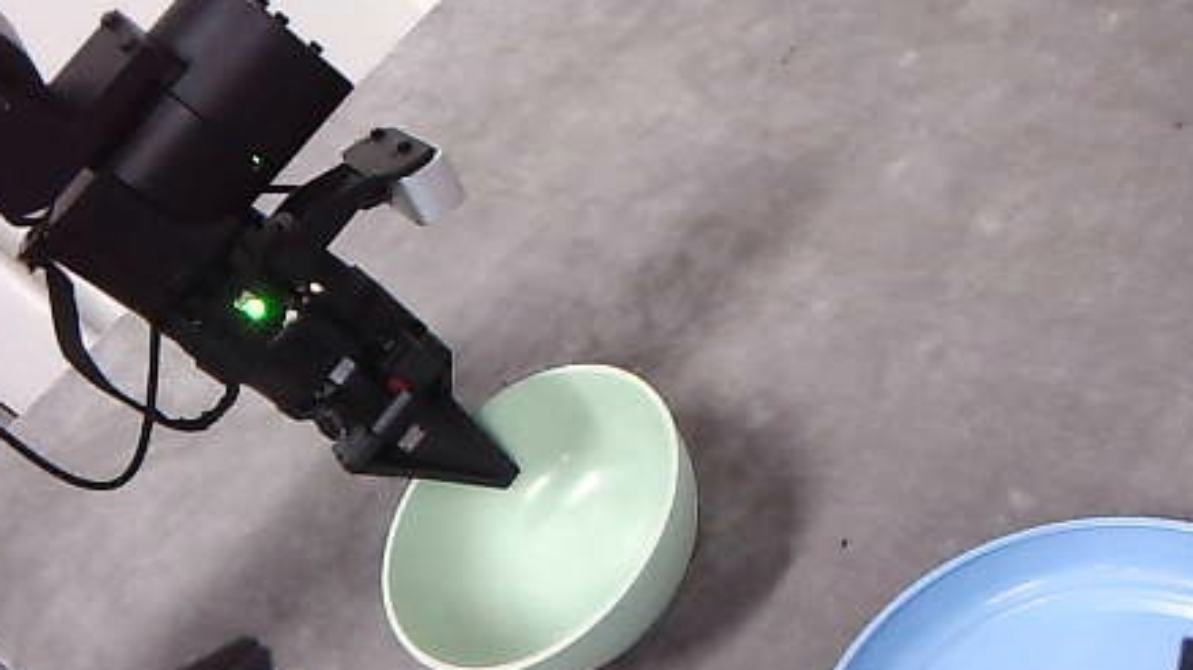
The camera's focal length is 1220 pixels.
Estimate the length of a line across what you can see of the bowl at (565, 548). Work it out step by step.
Actual size ≈ 13.4 cm
Edge pixels: (429, 669), (666, 406)
Apparent size = √((666 - 429)² + (669 - 406)²) = 354 px
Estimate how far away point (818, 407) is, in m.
0.527
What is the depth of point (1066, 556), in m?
0.415
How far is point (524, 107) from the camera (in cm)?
77.5
